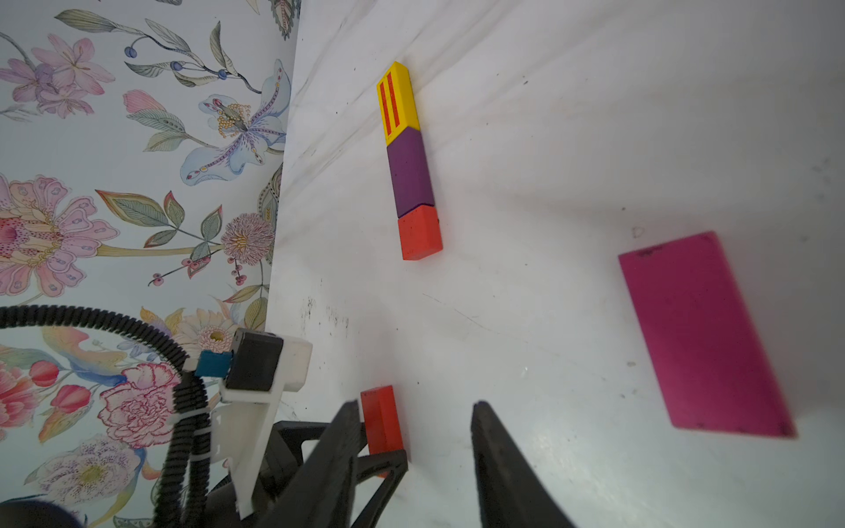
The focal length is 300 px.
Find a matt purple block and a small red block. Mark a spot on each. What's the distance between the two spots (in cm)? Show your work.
Matt purple block: pixel (406, 152), depth ≈ 22.0 cm
Small red block: pixel (420, 239), depth ≈ 20.4 cm
Offset across the image ≈ 6.1 cm
Depth offset = 22.0 - 20.4 = 1.6 cm
Distance = √(offset across the image² + depth offset²) = √(6.1² + 1.6²) = 6.3 cm
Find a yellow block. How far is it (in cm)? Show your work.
Position in the image: (397, 105)
Opposite edges: (379, 105), (414, 99)
Size in pixels = √((414 - 379)² + (105 - 99)²) = 36 px
Real size ≈ 3.0 cm
Depth = focal length × real size / size in pixels = 300 × 3.0 / 36 = 25.0 cm
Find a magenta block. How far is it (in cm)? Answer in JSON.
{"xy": [717, 382], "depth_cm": 9.6}
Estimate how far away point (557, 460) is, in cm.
14.6
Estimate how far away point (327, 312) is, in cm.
34.1
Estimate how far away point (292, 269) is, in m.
0.431
